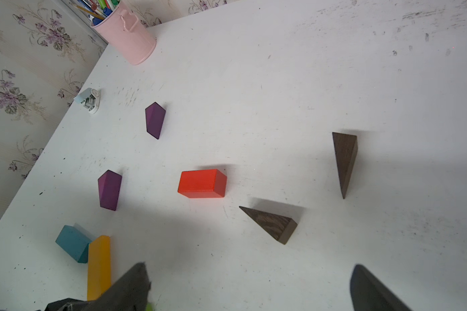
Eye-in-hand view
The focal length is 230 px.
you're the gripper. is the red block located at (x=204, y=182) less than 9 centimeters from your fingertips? No.
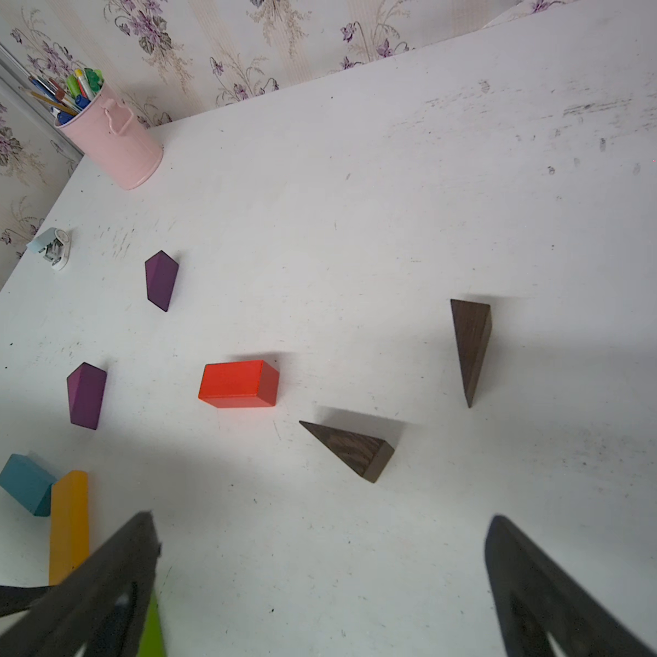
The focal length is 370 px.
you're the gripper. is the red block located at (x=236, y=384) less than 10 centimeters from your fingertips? No.
